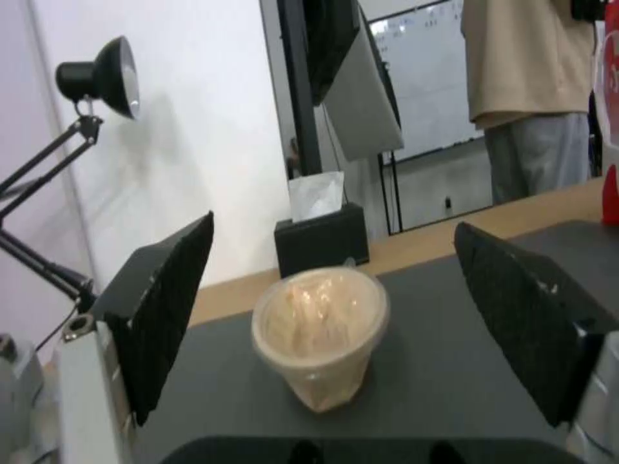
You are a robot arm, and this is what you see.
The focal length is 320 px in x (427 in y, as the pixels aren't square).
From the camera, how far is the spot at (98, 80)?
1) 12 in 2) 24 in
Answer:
2) 24 in
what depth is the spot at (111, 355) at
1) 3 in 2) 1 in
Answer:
1) 3 in
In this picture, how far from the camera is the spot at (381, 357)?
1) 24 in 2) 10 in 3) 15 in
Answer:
3) 15 in
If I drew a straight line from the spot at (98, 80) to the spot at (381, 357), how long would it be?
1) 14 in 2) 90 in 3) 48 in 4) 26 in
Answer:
4) 26 in
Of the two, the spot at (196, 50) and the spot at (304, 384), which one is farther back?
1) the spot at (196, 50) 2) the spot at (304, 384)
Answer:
1) the spot at (196, 50)
